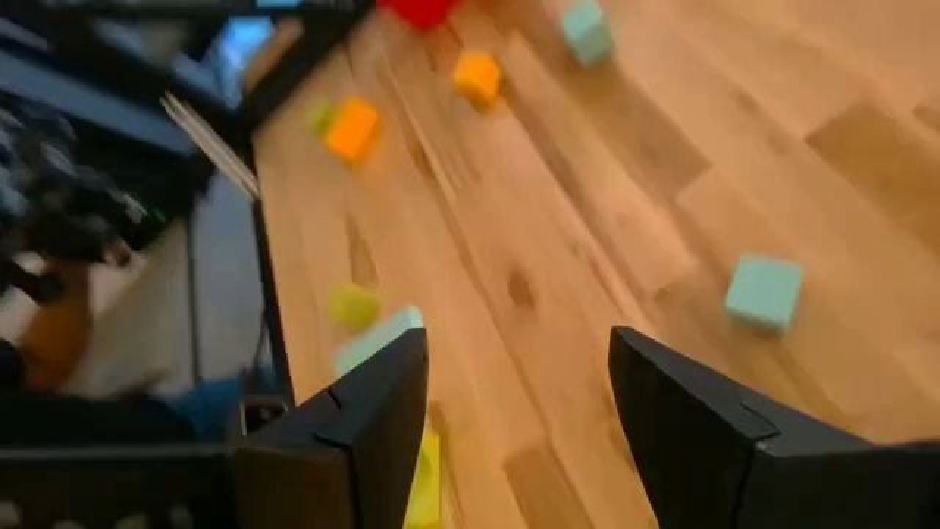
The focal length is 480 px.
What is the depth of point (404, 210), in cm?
45.2
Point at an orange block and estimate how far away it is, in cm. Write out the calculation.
Location: (354, 130)
Edge pixels: (339, 154), (367, 102)
Apparent size = √((367 − 339)² + (154 − 102)²) = 59 px
True size ≈ 6.3 cm
Depth = focal length × true size ÷ apparent size = 480 × 6.3 ÷ 59 = 51.3 cm
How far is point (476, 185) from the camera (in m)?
0.412
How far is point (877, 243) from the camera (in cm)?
24.8
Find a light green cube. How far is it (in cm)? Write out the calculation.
Location: (761, 299)
Edge pixels: (754, 322), (774, 259)
Apparent size = √((774 − 754)² + (322 − 259)²) = 66 px
True size ≈ 3.4 cm
Depth = focal length × true size ÷ apparent size = 480 × 3.4 ÷ 66 = 24.7 cm
